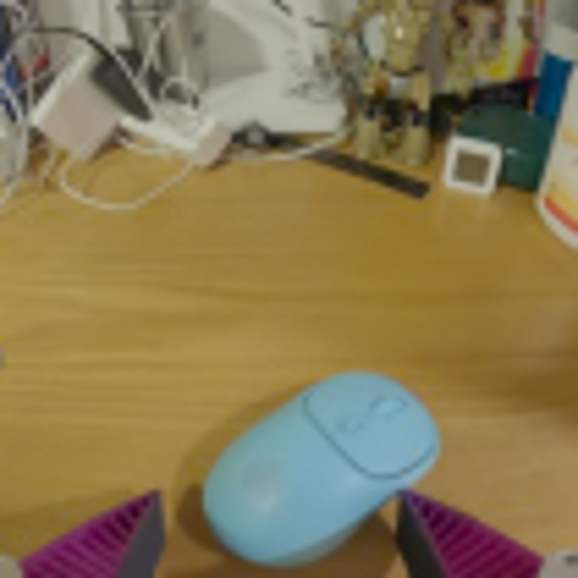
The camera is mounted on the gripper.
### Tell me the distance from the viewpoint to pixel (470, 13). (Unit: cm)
40.1 cm.

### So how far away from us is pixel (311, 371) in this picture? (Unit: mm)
252 mm.

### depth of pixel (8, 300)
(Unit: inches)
11.6 in.

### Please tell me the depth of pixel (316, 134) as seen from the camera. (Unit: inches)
16.9 in.

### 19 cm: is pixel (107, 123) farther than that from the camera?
Yes.

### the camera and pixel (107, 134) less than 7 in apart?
No.

